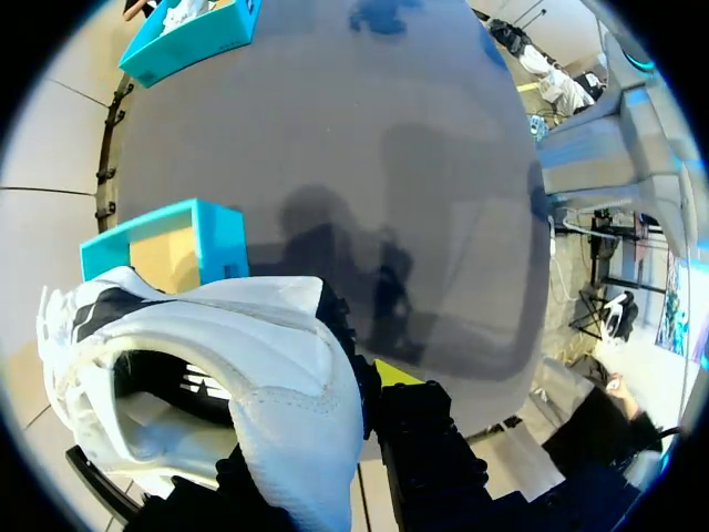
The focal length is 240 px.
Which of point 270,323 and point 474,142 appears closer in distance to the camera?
point 270,323

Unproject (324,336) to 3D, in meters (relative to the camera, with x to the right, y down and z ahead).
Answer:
(-0.010, 0.023, 0.082)

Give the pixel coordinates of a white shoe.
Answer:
(277, 366)

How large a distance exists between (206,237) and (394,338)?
1.094ft

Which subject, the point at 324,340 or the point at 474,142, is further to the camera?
the point at 474,142

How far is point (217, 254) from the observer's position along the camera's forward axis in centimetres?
25.2

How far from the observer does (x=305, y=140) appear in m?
0.337

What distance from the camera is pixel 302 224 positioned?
35.7cm

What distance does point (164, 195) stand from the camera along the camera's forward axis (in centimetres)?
32.0

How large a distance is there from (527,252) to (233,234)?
0.561 metres

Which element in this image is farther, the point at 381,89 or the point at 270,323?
the point at 381,89

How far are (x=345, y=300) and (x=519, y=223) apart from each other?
38.9 centimetres

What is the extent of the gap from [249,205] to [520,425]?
211.8 centimetres

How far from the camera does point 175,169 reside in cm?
31.5

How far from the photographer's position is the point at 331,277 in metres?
0.372

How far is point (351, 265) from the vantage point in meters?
0.373

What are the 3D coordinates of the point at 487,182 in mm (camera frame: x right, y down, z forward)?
(261, -172, 376)

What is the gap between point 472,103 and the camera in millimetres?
350
